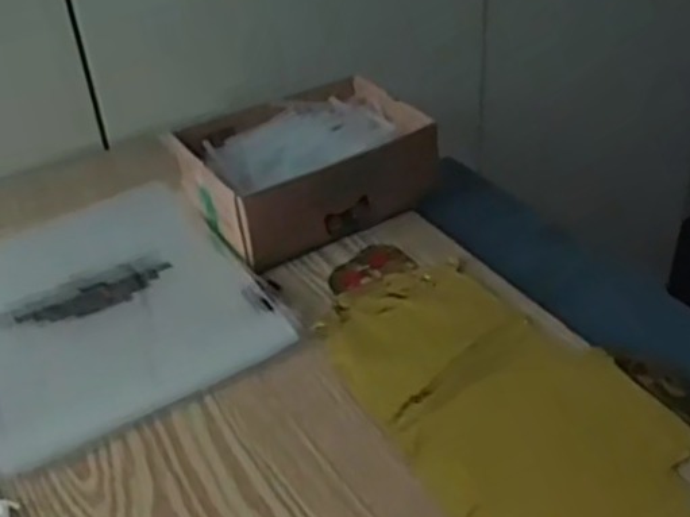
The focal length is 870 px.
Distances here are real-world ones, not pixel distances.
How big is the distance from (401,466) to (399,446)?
0.02 metres

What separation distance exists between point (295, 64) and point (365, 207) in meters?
0.43

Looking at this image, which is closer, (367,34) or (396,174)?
(396,174)

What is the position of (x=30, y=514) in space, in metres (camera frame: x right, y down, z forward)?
(-0.180, 0.147, 0.508)

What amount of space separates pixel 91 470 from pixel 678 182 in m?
1.20

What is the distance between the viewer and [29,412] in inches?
22.28

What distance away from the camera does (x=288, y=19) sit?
105.5cm

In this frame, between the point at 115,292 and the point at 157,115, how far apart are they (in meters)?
0.48

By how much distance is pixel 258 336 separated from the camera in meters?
0.61

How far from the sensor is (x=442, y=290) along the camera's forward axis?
0.64 meters

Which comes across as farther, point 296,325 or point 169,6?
point 169,6

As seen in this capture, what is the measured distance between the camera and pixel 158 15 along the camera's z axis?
1045 mm

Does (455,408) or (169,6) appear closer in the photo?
(455,408)

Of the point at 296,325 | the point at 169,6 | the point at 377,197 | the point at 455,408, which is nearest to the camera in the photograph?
the point at 455,408

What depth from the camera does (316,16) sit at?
1.05 meters

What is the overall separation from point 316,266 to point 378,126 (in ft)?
0.46

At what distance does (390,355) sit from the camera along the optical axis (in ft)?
1.95

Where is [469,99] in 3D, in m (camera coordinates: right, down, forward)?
(0.155, -0.199, 1.082)

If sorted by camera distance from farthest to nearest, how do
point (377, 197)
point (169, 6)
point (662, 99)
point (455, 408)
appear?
point (662, 99) > point (169, 6) > point (377, 197) > point (455, 408)

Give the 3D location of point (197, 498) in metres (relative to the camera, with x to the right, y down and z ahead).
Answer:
(-0.086, 0.140, 0.513)

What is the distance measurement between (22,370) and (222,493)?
17.6 cm

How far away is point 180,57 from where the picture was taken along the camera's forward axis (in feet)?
3.51

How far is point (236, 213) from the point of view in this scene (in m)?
0.65
